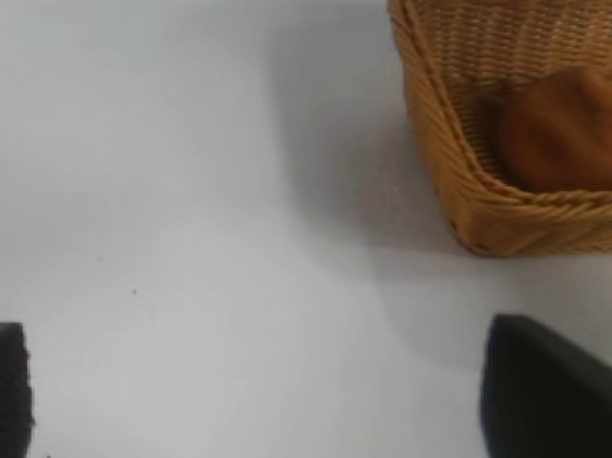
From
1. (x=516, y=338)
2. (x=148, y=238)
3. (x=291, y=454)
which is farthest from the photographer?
(x=148, y=238)

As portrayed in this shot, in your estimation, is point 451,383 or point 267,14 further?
point 267,14

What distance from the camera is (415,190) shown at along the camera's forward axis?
1.578ft

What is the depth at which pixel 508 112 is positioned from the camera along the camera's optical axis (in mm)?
508

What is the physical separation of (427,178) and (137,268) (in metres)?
0.19

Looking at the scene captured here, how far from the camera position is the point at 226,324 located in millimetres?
408

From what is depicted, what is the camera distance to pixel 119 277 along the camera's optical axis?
41.5cm

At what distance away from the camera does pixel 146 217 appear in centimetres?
44.0

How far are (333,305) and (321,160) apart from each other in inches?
4.10

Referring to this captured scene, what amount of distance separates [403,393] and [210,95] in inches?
9.11

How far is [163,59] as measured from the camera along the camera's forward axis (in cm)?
52.3

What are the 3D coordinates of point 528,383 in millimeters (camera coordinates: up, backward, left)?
(-21, -109, -30)

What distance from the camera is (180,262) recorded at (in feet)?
1.40

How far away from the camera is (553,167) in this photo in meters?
0.48

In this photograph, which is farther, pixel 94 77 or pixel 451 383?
pixel 94 77

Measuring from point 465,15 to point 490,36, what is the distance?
1.06 inches

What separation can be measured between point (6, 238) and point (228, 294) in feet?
0.41

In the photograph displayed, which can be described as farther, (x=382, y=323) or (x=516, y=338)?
(x=382, y=323)

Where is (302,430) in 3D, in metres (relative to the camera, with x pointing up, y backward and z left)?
(-0.098, -0.382, 0.002)

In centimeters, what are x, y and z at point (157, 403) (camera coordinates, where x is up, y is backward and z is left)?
(-8.5, -37.9, 7.2)

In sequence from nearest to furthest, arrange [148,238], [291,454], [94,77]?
1. [291,454]
2. [148,238]
3. [94,77]

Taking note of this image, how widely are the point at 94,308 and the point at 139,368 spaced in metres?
0.04

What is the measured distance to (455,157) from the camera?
0.39 m
